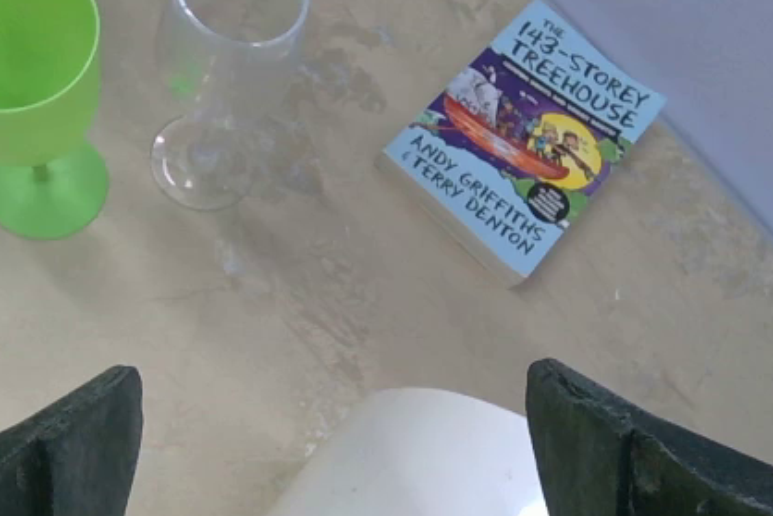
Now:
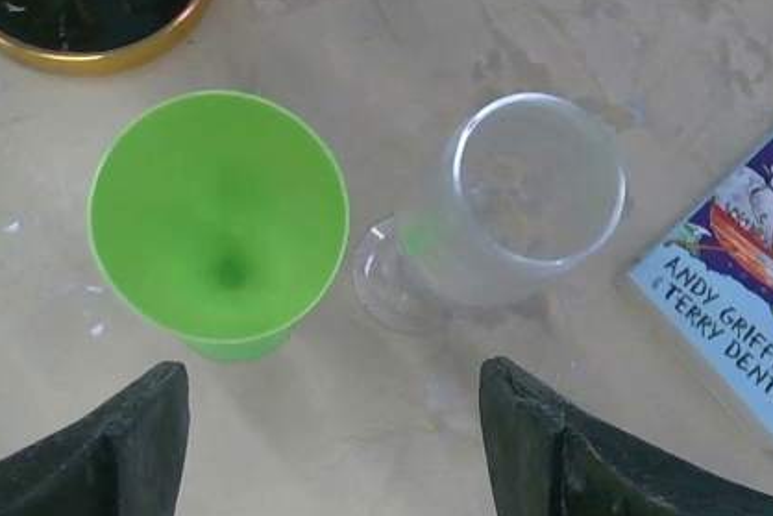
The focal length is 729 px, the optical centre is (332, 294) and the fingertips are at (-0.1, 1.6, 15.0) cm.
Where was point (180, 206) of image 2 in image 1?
out of view
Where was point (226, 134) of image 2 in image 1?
out of view
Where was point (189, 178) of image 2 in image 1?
out of view
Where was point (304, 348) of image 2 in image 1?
[111, 227]
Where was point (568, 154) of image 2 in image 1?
out of view
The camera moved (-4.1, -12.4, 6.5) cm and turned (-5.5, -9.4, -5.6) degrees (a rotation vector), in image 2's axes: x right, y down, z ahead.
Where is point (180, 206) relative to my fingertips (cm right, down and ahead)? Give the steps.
Match in image 1: out of view, so can't triangulate
Depth by eye ≈ 30.0 cm
Right of the camera = (x − centre x) × depth / focal length = (180 − 332) × 30.0 / 729 = -6.3 cm
Down from the camera = (y − centre y) × depth / focal length = (206 − 294) × 30.0 / 729 = -3.6 cm
Offset = (right, down, depth) − fingertips = (-6.3, -3.6, 30.0) − (-0.1, 1.6, 15.0) = (-6.2, -5.2, 15.0) cm
Between the fingers? no
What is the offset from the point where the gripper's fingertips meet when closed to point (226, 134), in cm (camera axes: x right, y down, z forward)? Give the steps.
Match in image 1: out of view, so can't triangulate
Depth by eye ≈ 25.9 cm
Right of the camera = (x − centre x) × depth / focal length = (226 − 332) × 25.9 / 729 = -3.8 cm
Down from the camera = (y − centre y) × depth / focal length = (134 − 294) × 25.9 / 729 = -5.7 cm
Offset = (right, down, depth) − fingertips = (-3.8, -5.7, 25.9) − (-0.1, 1.6, 15.0) = (-3.7, -7.3, 10.9) cm
Between the fingers? no
